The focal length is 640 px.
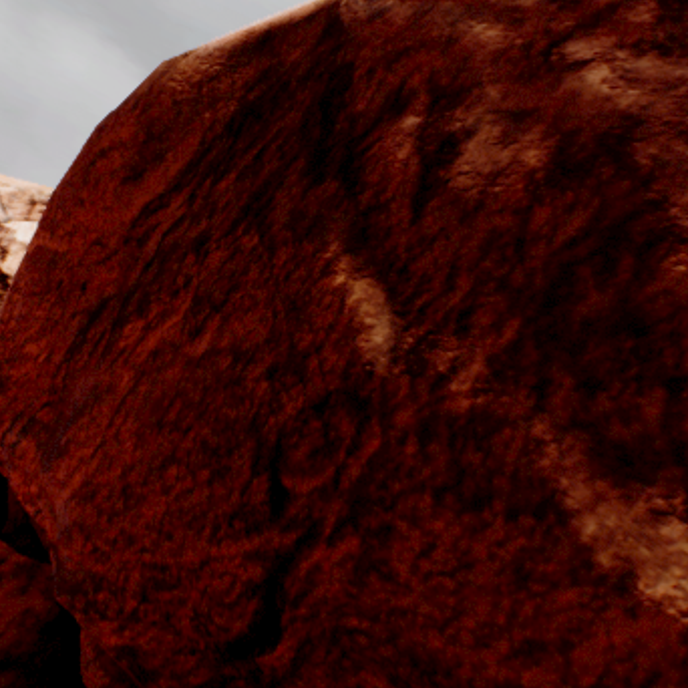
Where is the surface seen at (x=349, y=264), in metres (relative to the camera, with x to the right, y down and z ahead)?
(0.02, -0.62, 4.89)

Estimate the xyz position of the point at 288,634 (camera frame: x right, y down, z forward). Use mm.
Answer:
(-444, 2083, 4954)

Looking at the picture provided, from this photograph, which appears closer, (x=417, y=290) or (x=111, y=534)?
(x=417, y=290)

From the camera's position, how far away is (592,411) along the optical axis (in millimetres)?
4113

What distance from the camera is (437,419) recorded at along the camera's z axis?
4.35 meters

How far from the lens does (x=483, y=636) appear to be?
13.4ft

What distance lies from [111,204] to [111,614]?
12.5ft

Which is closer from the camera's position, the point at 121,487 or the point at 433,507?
the point at 433,507

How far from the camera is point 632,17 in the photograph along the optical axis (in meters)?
4.95

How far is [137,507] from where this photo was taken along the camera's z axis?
18.1 ft

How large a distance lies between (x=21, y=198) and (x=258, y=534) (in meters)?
39.0

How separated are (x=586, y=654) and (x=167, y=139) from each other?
17.2 ft

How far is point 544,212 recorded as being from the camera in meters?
4.58

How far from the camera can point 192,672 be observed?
216 inches

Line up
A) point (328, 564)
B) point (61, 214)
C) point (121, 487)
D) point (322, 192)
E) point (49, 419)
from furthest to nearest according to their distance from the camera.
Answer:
point (49, 419)
point (61, 214)
point (121, 487)
point (322, 192)
point (328, 564)

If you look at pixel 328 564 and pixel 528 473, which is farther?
pixel 328 564

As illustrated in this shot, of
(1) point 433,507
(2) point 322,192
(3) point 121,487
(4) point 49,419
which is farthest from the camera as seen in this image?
(4) point 49,419

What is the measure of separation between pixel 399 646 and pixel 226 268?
305cm

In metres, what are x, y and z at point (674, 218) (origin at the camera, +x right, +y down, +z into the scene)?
(2.00, -0.81, 4.30)

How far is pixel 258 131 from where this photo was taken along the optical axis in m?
5.93

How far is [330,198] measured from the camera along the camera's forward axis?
5126 mm

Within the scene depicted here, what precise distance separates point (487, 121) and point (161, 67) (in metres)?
3.35

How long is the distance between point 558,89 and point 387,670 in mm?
4268
